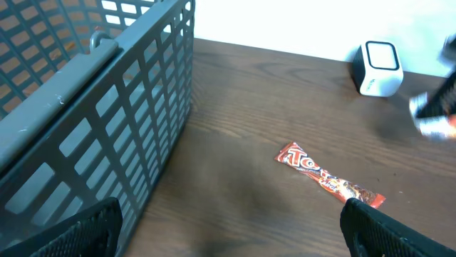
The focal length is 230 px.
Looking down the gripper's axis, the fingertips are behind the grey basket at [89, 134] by 6.7 cm.
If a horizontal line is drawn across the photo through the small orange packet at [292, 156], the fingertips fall below it.
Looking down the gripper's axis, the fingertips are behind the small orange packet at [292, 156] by 28.5 cm.
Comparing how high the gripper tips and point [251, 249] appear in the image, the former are higher.
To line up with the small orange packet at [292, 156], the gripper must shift right.
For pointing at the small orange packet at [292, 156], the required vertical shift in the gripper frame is down.
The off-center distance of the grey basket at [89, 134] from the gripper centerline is 9.4 cm left.
